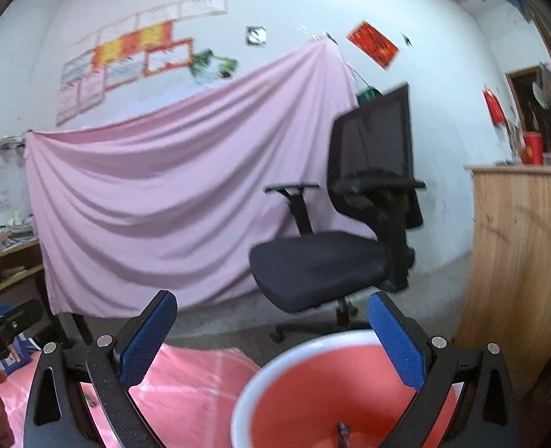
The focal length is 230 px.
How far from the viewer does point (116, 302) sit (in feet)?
2.891

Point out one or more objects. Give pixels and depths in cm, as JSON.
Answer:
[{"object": "pink sheet", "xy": [160, 209], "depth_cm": 91.2}, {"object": "bin", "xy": [309, 395], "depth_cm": 26.8}, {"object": "black chair", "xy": [331, 261], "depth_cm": 56.5}]

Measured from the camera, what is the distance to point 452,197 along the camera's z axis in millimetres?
1289

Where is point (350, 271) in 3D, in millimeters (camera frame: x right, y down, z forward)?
(168, 106, 481)

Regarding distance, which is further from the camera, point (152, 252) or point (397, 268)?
point (152, 252)

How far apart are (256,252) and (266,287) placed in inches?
9.57

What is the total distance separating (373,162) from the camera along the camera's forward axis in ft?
2.243

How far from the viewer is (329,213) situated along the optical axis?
104.9 centimetres

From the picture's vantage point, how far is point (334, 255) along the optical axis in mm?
611

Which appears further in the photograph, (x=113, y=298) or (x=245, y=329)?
(x=245, y=329)

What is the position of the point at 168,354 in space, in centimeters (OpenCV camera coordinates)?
(-16.6, 20.5, 28.7)

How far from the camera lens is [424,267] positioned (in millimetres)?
1293

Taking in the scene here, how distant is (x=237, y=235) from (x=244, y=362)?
2.332 feet

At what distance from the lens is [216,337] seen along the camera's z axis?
3.542 feet

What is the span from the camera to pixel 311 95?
3.257ft

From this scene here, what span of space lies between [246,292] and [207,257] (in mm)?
244

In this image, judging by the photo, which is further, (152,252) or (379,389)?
(152,252)

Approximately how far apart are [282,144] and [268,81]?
1.101ft
